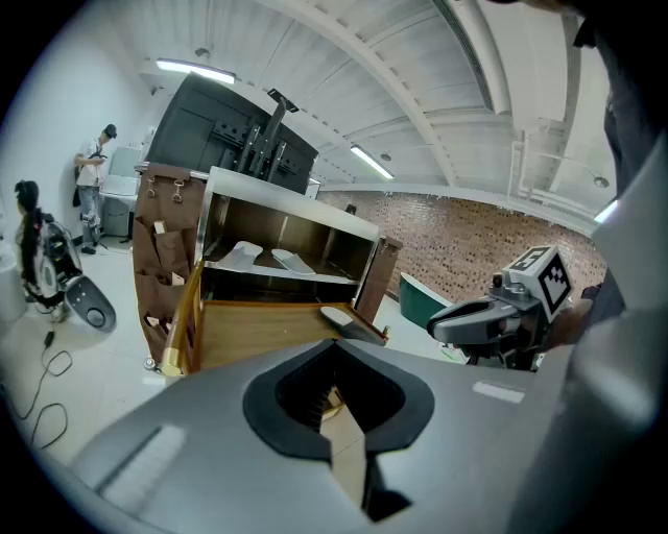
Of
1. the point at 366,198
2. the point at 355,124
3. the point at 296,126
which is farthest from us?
the point at 366,198

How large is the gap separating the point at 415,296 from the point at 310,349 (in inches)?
111.32

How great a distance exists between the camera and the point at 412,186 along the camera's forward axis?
3258 millimetres

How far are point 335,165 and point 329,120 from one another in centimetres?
177.8

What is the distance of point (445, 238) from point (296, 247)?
2.98 metres

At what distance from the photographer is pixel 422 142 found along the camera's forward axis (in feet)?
6.74

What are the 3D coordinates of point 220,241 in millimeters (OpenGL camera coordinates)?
(-588, 125, -706)

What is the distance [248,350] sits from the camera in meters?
0.35

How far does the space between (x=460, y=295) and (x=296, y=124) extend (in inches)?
180.94

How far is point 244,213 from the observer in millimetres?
798

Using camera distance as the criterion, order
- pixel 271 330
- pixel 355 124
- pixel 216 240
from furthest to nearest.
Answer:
pixel 355 124 > pixel 216 240 > pixel 271 330

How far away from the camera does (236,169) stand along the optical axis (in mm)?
740

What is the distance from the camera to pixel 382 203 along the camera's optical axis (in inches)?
152.26

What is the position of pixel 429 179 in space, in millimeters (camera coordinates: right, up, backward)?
(2078, 1886, -2910)

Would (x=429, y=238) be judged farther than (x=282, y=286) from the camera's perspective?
Yes

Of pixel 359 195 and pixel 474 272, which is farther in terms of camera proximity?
pixel 359 195

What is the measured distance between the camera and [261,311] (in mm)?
520

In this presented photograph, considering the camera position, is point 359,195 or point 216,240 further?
point 359,195

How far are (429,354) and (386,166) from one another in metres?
3.81

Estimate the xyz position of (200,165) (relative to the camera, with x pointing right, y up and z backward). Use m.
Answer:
(-0.747, 0.561, -0.631)

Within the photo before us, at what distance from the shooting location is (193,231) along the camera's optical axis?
0.39 meters

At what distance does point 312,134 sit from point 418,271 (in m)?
3.71

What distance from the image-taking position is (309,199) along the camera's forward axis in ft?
1.82
